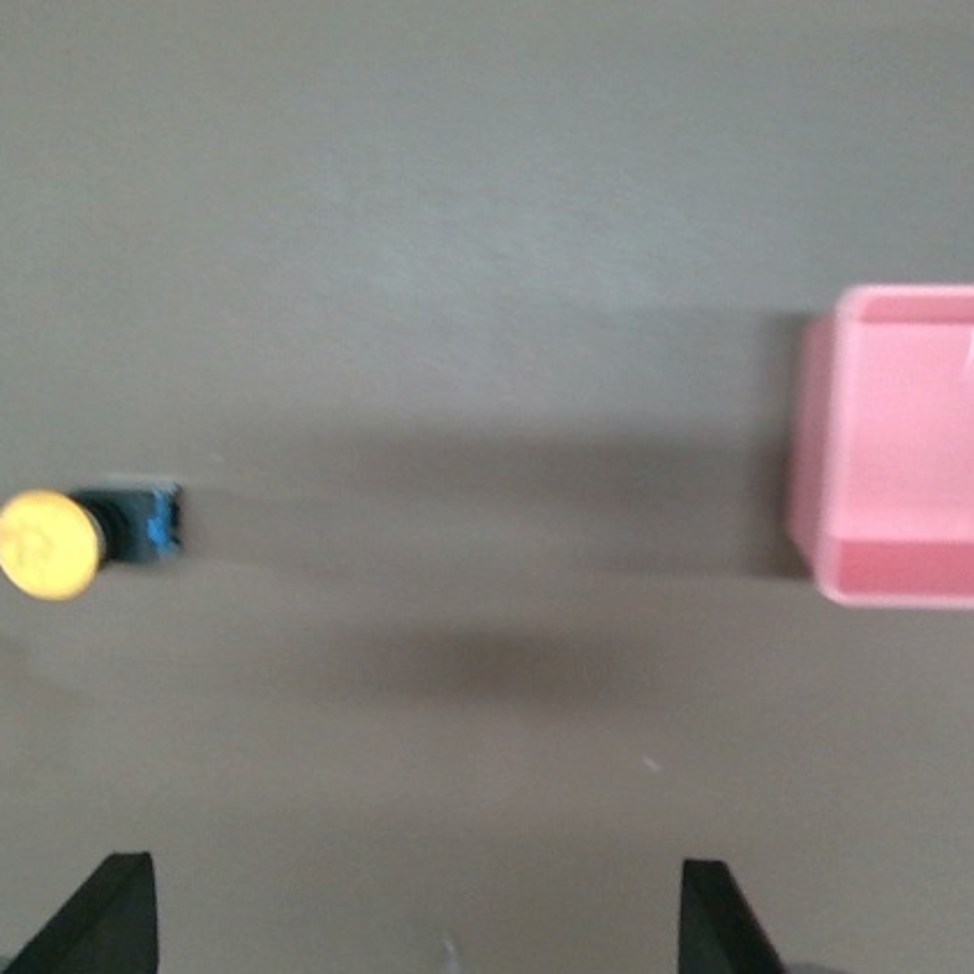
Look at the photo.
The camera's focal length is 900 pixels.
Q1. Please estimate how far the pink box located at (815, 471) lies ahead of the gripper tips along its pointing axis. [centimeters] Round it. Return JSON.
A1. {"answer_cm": 18}

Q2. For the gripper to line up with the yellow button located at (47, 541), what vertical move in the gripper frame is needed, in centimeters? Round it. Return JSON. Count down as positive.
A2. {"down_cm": -5}

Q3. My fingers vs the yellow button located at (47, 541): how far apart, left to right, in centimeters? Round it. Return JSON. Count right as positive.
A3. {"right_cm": -14}

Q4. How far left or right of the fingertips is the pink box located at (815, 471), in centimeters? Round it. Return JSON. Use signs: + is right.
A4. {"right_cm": 14}

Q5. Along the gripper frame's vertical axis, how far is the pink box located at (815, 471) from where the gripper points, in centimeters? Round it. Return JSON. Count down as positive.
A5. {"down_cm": -7}

